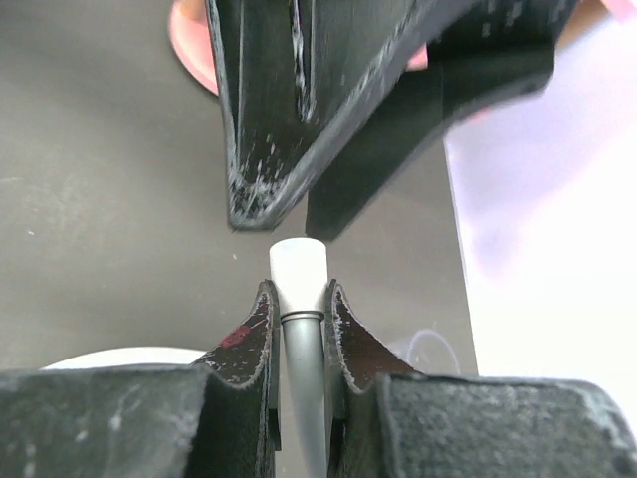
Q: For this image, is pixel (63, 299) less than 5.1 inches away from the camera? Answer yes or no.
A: No
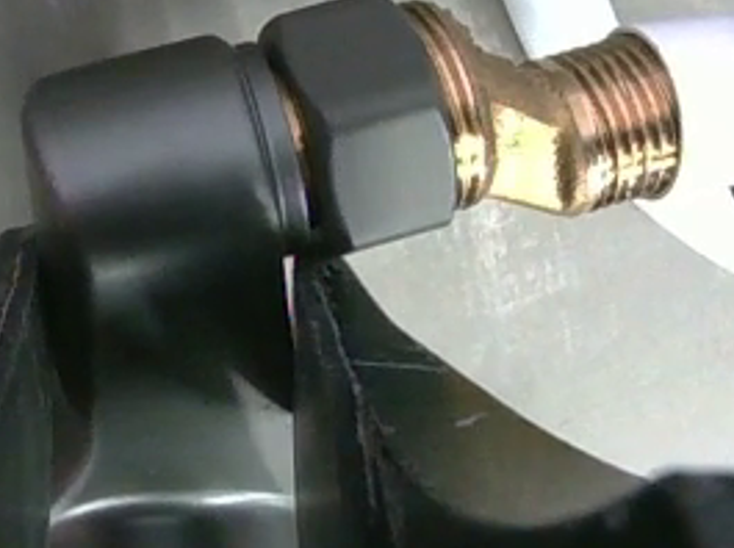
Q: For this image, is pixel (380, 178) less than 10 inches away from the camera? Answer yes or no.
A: Yes
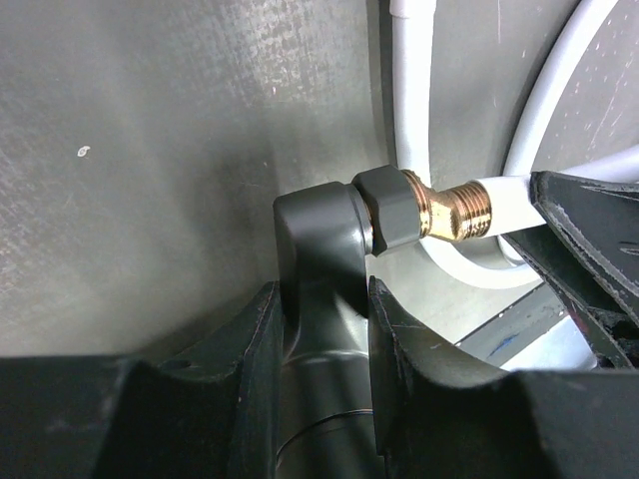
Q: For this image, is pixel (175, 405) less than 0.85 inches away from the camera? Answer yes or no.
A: No
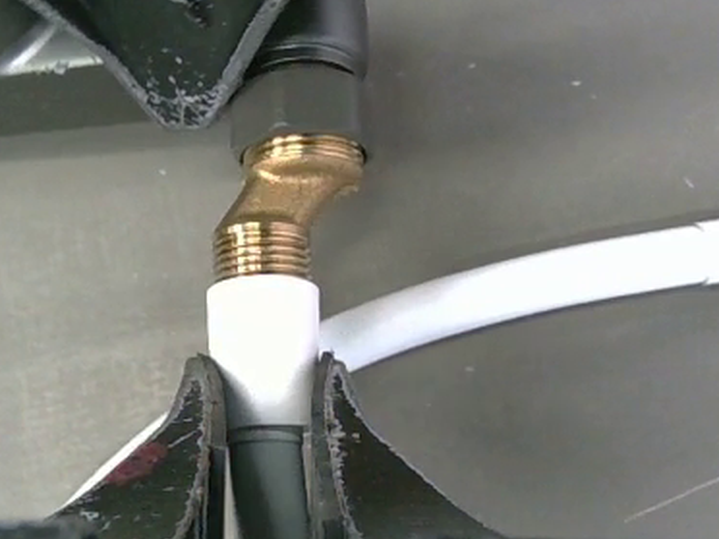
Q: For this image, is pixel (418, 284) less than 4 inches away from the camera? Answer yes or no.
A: No
